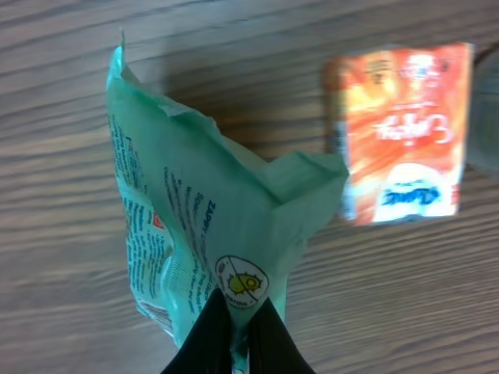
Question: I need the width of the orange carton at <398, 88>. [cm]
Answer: 5.4

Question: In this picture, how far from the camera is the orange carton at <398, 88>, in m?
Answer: 0.133

